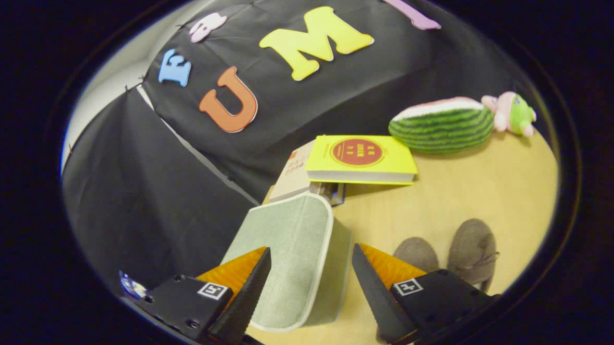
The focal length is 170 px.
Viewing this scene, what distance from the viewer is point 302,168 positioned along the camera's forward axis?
51.2cm

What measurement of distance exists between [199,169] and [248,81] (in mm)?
670

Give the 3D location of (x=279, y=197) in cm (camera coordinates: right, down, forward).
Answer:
(-8.0, 8.4, 47.8)

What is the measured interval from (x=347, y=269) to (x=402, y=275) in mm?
248

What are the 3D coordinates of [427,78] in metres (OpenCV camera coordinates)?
(0.434, -0.399, 0.381)

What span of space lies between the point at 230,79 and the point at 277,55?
0.826 feet

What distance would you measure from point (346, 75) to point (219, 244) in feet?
3.738

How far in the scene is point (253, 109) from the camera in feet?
2.207

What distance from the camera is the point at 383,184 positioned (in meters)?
0.414

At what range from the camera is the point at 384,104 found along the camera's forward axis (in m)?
0.520

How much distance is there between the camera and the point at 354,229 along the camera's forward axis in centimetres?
36.5

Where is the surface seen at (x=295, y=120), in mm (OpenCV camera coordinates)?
(-48, -248, 663)

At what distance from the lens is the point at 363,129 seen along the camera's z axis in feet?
2.009

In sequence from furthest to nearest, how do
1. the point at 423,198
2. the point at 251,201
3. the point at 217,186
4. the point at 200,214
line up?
the point at 251,201 > the point at 217,186 > the point at 200,214 > the point at 423,198

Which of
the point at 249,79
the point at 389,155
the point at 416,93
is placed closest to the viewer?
the point at 389,155

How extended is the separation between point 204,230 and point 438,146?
1105 mm

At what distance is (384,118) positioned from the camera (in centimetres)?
55.7

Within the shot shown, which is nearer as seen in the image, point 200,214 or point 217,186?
point 200,214

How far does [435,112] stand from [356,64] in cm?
35.5

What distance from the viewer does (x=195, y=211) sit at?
0.769m

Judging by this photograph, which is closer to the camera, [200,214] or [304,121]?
[304,121]

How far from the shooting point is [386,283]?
6.9 centimetres

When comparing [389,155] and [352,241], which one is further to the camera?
[389,155]
